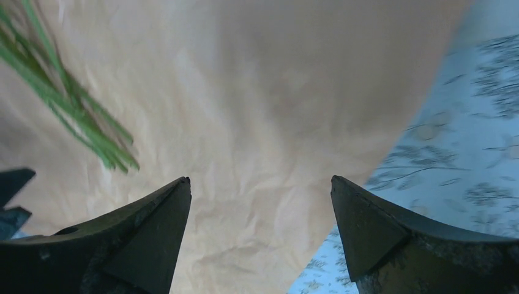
Measured along the approach axis, the fingertips are short of the paper at column 264, row 92 by 2.7 inches.
